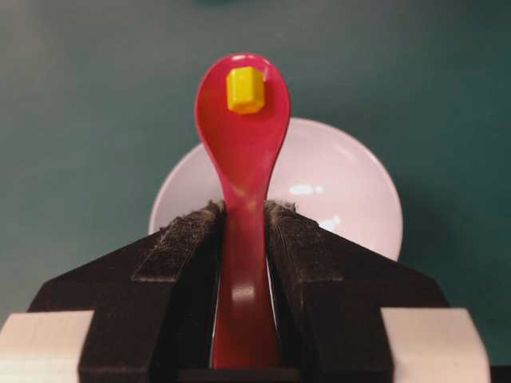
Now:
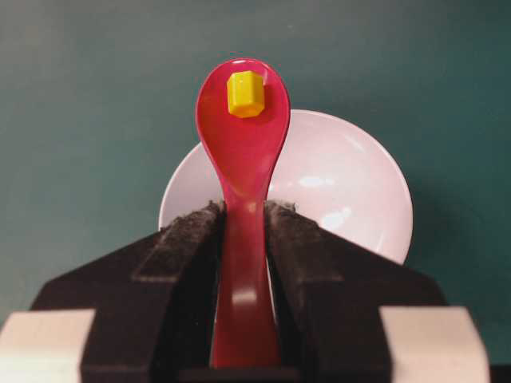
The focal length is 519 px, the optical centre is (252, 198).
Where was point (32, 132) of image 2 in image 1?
[24, 140]
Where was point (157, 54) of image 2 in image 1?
[149, 63]
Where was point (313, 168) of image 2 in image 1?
[304, 175]
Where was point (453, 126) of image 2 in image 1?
[441, 134]
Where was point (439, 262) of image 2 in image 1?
[428, 267]
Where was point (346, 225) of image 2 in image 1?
[337, 231]
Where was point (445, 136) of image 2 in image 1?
[433, 144]
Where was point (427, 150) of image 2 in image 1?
[416, 157]
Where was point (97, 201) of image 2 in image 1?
[90, 209]
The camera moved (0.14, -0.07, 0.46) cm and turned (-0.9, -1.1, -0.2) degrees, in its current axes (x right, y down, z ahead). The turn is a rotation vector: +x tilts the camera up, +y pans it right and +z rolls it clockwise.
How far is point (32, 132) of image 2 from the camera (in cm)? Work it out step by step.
Same point in image 1: (24, 140)
Lens distortion: small
With the camera's turn undone = (24, 140) rotated by (0.9, 1.1, 0.2) degrees = (36, 131)
Disparity in x = 36 − 32 = 4 px, too small to triangulate
Depth by eye ≈ 46.8 cm
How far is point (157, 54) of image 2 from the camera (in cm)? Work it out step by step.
Same point in image 1: (149, 63)
Lens distortion: small
With the camera's turn undone = (149, 63) rotated by (0.9, 1.1, 0.2) degrees = (159, 54)
Disparity in x = 159 − 157 = 2 px, too small to triangulate
Depth by eye ≈ 49.5 cm
